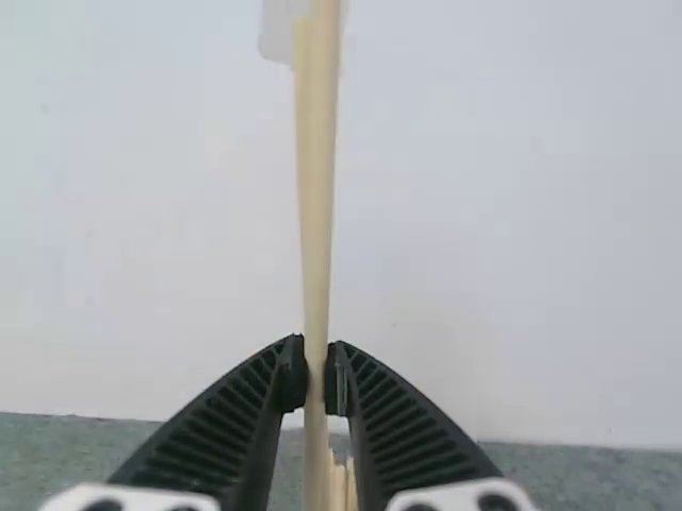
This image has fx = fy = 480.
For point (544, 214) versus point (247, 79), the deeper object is point (544, 214).
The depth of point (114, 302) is 0.41 metres.
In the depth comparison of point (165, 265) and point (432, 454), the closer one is point (432, 454).
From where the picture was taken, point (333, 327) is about 0.43 metres away.
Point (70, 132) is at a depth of 0.35 metres.
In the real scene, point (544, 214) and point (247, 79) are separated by 0.25 metres, point to point.
